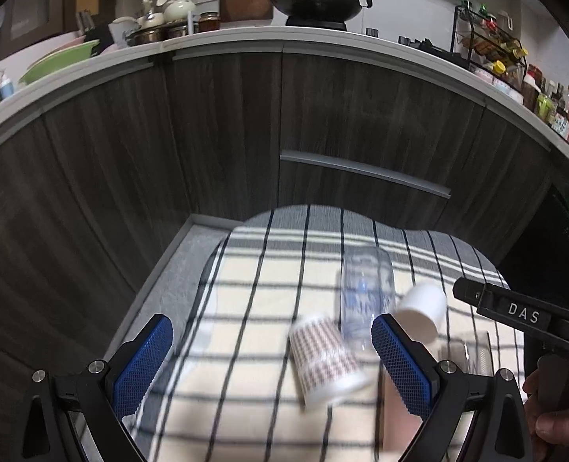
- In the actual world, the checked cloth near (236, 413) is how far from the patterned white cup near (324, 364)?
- ~12 cm
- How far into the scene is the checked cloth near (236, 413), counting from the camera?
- ~20 cm
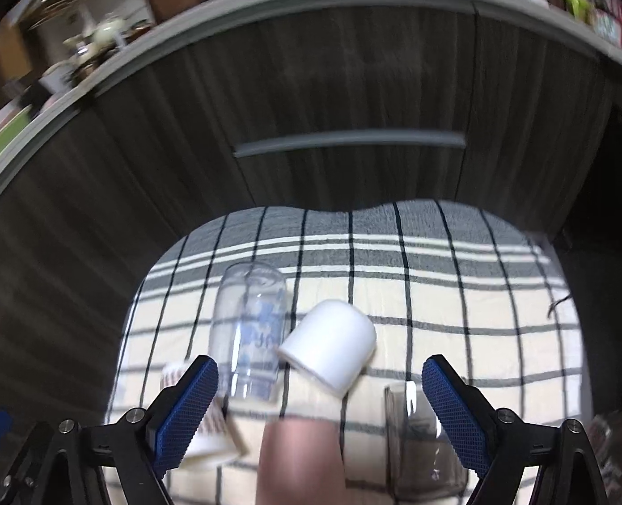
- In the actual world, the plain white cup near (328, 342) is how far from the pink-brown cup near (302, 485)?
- ~11 cm
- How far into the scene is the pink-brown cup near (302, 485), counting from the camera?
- ~13 cm
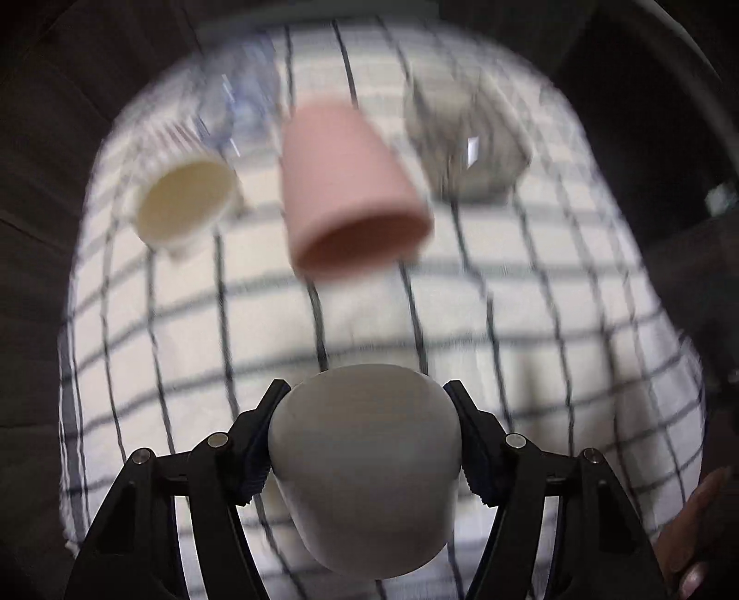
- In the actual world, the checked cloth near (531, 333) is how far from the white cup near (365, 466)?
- ~17 cm
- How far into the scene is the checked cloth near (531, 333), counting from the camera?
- ~19 cm
